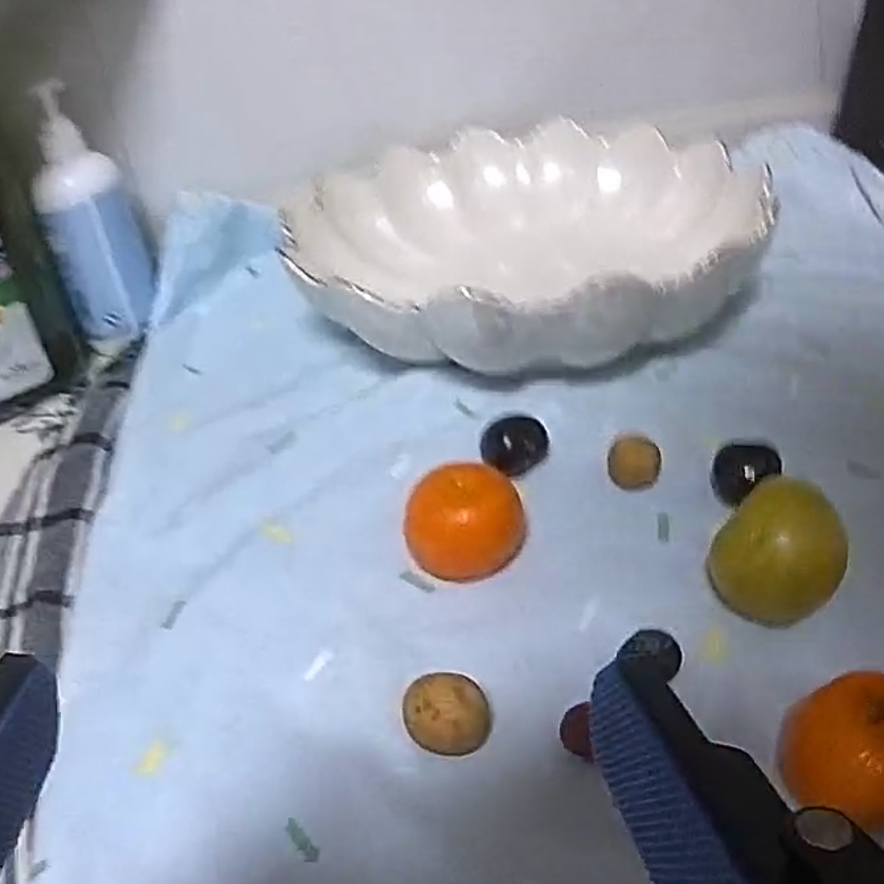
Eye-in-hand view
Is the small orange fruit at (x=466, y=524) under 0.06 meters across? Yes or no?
Yes.
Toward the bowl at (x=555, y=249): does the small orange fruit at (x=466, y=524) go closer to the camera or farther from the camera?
Farther.
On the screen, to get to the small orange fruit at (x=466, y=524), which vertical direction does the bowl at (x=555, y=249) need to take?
Down.
